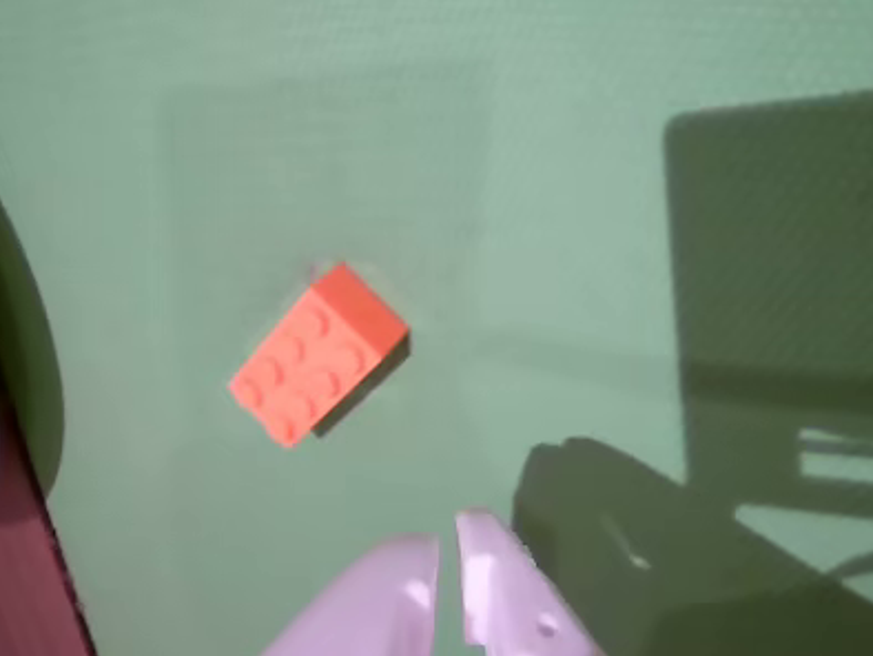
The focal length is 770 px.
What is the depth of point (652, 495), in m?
0.12
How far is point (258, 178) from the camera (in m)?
0.14
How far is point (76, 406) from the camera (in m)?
0.20
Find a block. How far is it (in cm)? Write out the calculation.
Pixel: (317, 353)
Opposite edges: (279, 321), (348, 390)
Size in pixels = sqrt((348 - 279)^2 + (390 - 321)^2) = 98 px
Actual size: about 1.7 cm
Distance = focal length * actual size / size in pixels = 770 * 1.7 / 98 = 13.4 cm
